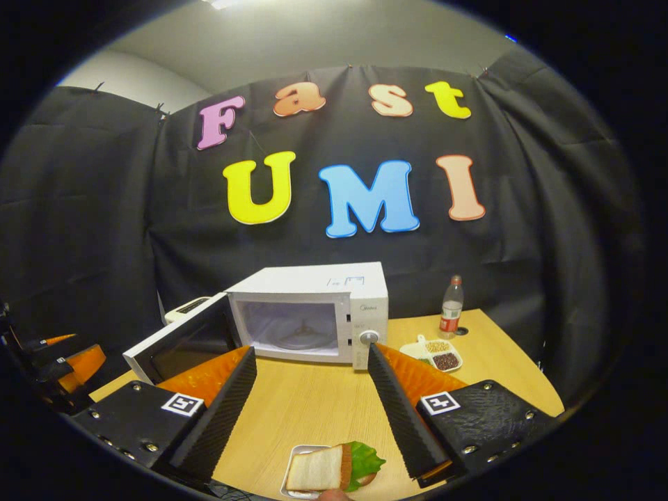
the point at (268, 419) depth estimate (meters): 0.307
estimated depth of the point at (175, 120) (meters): 0.813
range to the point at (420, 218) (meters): 0.785
